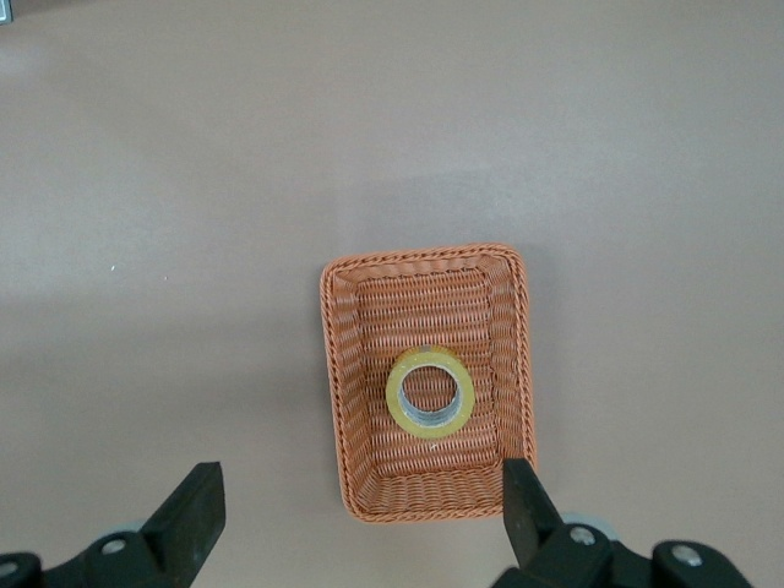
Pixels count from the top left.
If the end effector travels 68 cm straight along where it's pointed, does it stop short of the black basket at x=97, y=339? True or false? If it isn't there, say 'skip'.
skip
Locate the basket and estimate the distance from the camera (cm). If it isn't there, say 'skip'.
x=337, y=369, 58.4 cm
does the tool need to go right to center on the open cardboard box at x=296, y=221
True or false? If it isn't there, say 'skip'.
skip
